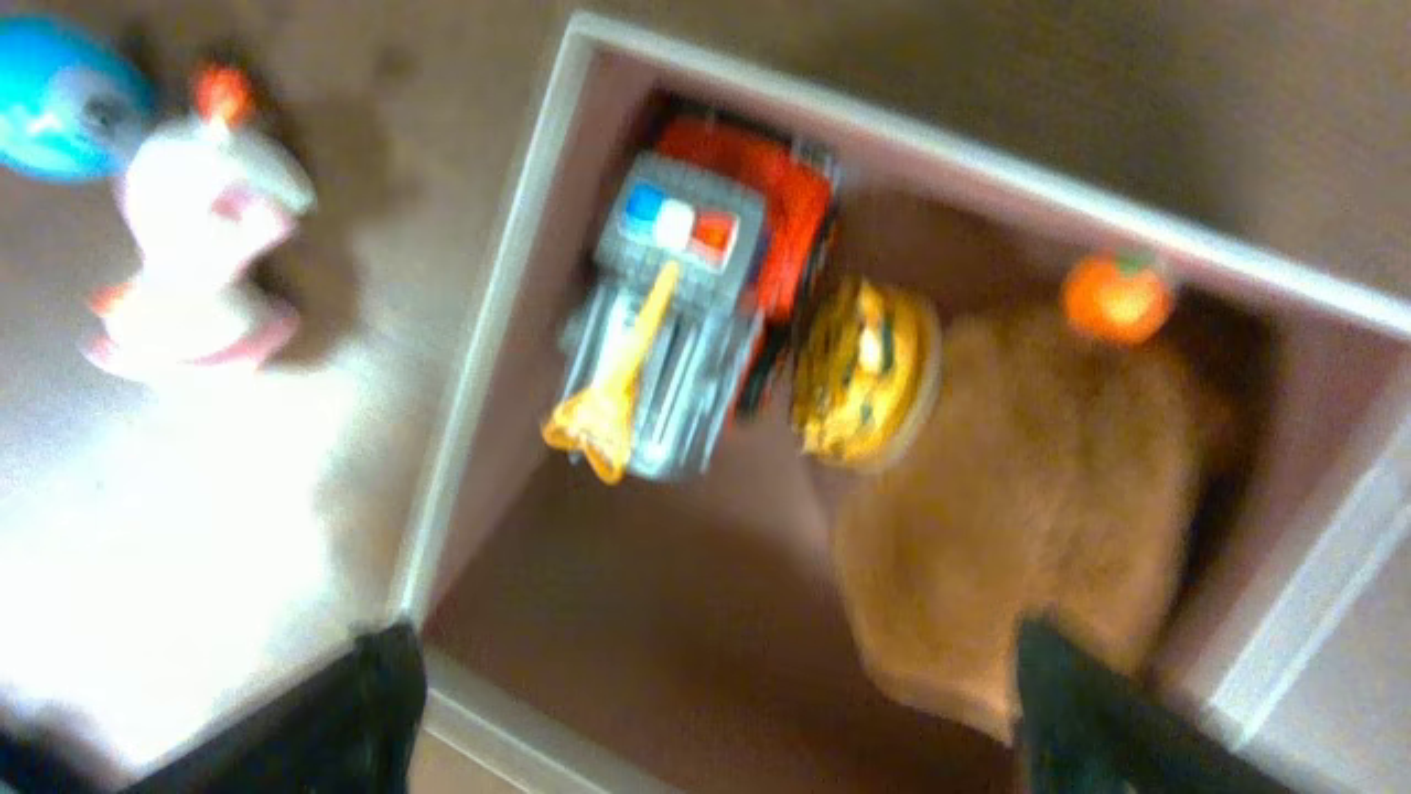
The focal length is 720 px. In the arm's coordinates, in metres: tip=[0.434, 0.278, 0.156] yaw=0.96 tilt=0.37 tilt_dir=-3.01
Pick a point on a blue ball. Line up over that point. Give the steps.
Blue ball: at (76, 95)
Spot straight below the gripper: (808, 448)
Error right in the image ~ -0.283 m
Error up in the image ~ 0.120 m
Image right, in the arm's axes = (cos(yaw), sin(yaw)) = (cos(0.96), sin(0.96)) = (0.574, 0.819)
Image up, in the arm's axes = (-sin(yaw), cos(yaw)) = (-0.819, 0.574)
Move = error right * image right + error up * image up = -0.283 * (0.574, 0.819) + 0.120 * (-0.819, 0.574) = (-0.261, -0.163) m
Goal = tip + move = (0.434, 0.278) + (-0.261, -0.163) = (0.173, 0.115) m
Length of the move = sqrt((-0.261)**2 + (-0.163)**2) = 0.308 m
Lined up to begin with (within 0.02 m)? 0.308 >= 0.02, so no
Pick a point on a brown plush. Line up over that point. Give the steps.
Brown plush: at (1026, 514)
Spot straight below the gripper: (808, 448)
Error right in the image ~ 0.055 m
Error up in the image ~ -0.003 m
Image right, in the arm's axes = (cos(yaw), sin(yaw)) = (cos(0.96), sin(0.96)) = (0.574, 0.819)
Image up, in the arm's axes = (-sin(yaw), cos(yaw)) = (-0.819, 0.574)
Move = error right * image right + error up * image up = 0.055 * (0.574, 0.819) + (-0.003) * (-0.819, 0.574) = (0.034, 0.043) m
Goal = tip + move = (0.434, 0.278) + (0.034, 0.043) = (0.468, 0.321) m
Length of the move = sqrt(0.034**2 + 0.043**2) = 0.055 m
Lined up to begin with (within 0.02 m)? 0.055 >= 0.02, so no
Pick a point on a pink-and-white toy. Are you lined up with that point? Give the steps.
Pink-and-white toy: at (212, 184)
Spot straight below the gripper: (808, 448)
Error right in the image ~ -0.219 m
Error up in the image ~ 0.085 m
Image right, in the arm's axes = (cos(yaw), sin(yaw)) = (cos(0.96), sin(0.96)) = (0.574, 0.819)
Image up, in the arm's axes = (-sin(yaw), cos(yaw)) = (-0.819, 0.574)
Move = error right * image right + error up * image up = -0.219 * (0.574, 0.819) + 0.085 * (-0.819, 0.574) = (-0.195, -0.131) m
Goal = tip + move = (0.434, 0.278) + (-0.195, -0.131) = (0.239, 0.147) m
Length of the move = sqrt((-0.195)**2 + (-0.131)**2) = 0.235 m
Lined up (within 0.02 m)? 0.235 >= 0.02, so no
